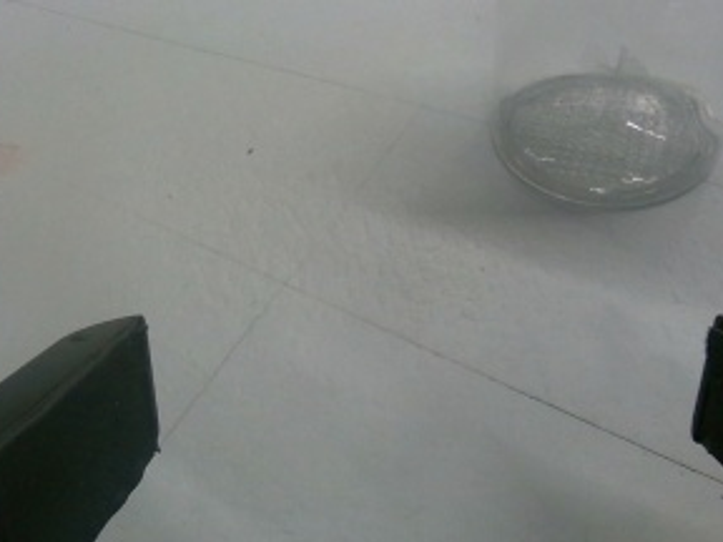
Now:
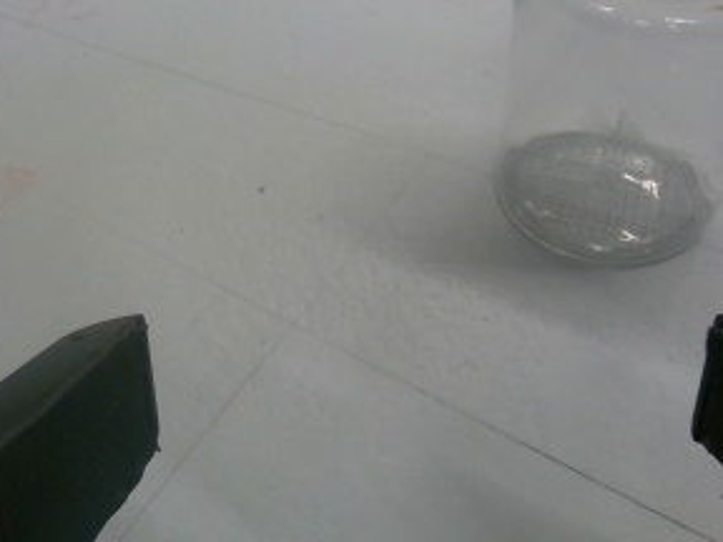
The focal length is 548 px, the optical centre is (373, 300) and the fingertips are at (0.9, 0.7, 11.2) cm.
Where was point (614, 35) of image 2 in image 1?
out of view
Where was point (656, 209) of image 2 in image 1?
[661, 148]
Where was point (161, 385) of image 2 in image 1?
[156, 363]
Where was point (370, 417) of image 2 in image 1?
[366, 373]
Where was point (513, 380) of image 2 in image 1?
[513, 329]
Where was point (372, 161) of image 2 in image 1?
[363, 116]
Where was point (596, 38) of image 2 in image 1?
out of view
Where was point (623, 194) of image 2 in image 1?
[626, 134]
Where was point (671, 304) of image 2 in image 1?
[678, 245]
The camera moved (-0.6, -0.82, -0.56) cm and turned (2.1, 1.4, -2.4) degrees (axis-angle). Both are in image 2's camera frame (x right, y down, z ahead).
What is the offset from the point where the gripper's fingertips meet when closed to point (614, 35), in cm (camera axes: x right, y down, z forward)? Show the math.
In image 1: out of view, so can't triangulate
Depth by eye ≈ 14.4 cm
Right of the camera = (x - centre x) * depth / focal length = (614 - 373) * 14.4 / 548 = 6.3 cm
Down from the camera = (y - centre y) * depth / focal length = (35 - 300) * 14.4 / 548 = -7.0 cm
Offset = (right, down, depth) - fingertips = (6.3, -7.0, 14.4) - (0.9, 0.7, 11.2) = (5.4, -7.7, 3.2) cm
Is that point where the fingertips would close? no
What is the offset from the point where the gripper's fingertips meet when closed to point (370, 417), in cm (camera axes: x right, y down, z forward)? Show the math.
In image 1: (366, 373)
Lens distortion: small
With the camera's turn undone = (366, 373) rotated by (-2.1, -1.4, 2.4) degrees = (349, 393)
Parallax in y = 393 - 417 = -24 px
Pixels from centre = 393 - 300 = 93 px
Depth = (focal length * move down - pixels from centre * move ahead) / parallax = (548 * (-0.82) - 93 * (-0.56)) / (-24) = (-449.36 - (-52.08)) / (-24) = -397.28 / (-24) = 16.6 cm
Right of the camera = (x - centre x) * depth / focal length = (370 - 373) * 16.6 / 548 = -0.1 cm
Down from the camera = (y - centre y) * depth / focal length = (417 - 300) * 16.6 / 548 = 3.5 cm
Offset = (right, down, depth) - fingertips = (-0.1, 3.5, 16.6) - (0.9, 0.7, 11.2) = (-1.0, 2.8, 5.4) cm
Is that point where the fingertips would close? no
